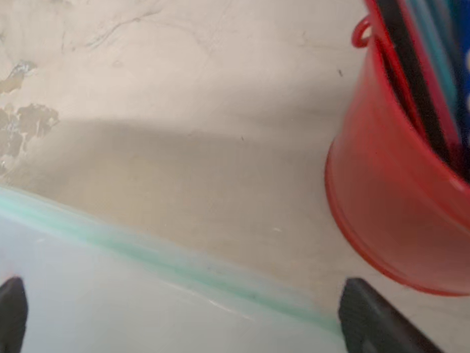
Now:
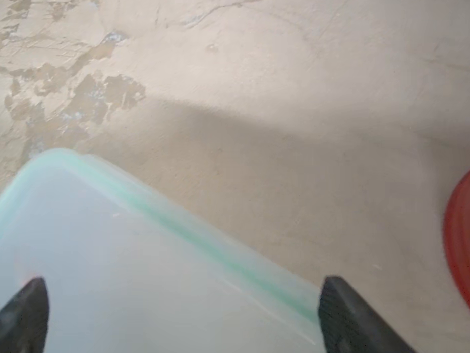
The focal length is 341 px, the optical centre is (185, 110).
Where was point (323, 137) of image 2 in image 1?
[222, 126]
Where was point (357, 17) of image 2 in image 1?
[240, 17]
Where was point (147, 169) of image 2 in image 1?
[68, 190]
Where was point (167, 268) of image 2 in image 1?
[97, 280]
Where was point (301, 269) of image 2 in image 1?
[217, 248]
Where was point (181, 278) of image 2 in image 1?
[110, 286]
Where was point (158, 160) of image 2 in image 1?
[77, 179]
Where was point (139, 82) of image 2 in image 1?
[51, 108]
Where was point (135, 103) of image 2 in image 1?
[50, 128]
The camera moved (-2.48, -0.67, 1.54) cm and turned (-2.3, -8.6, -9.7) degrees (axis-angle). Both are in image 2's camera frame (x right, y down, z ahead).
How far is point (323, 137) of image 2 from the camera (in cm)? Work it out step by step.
Match in image 1: (222, 126)
Lens distortion: small
Without the rotation = (222, 126) rotated by (2.3, 8.6, 9.7) degrees = (273, 123)
Parallax in x = 273 − 323 = -50 px
Pixels from centre = 273 − 185 = 88 px
Depth = (focal length × move right − pixels from centre × move ahead) / parallax = (341 × (-2.48) − 88 × 1.54) / (-50) = (-845.68 − 135.52) / (-50) = -981.2 / (-50) = 19.6 cm
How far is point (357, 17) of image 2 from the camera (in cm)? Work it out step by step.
Match in image 1: (240, 17)
Lens distortion: small, but non-square pixels can throw off triangulation
Depth by eye ≈ 22.4 cm
